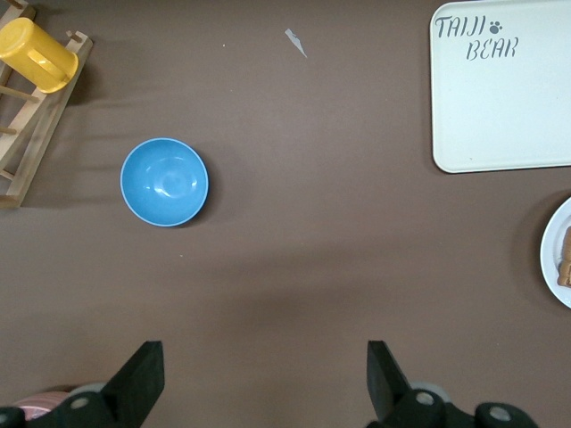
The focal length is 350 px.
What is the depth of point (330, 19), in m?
0.546
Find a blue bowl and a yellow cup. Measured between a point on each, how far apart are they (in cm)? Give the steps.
Blue bowl: pixel (163, 173), depth: about 55.8 cm
Yellow cup: pixel (28, 49), depth: about 44.3 cm
Gap in the image plane: about 19.7 cm
Depth gap = 55.8 - 44.3 = 11.5 cm
Straight-line distance = sqrt(gap in the image plane^2 + depth gap^2) = sqrt(19.7^2 + 11.5^2) = 22.8 cm
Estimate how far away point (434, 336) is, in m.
0.596
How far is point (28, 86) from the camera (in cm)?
56.2
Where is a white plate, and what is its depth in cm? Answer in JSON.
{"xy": [551, 242], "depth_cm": 55.7}
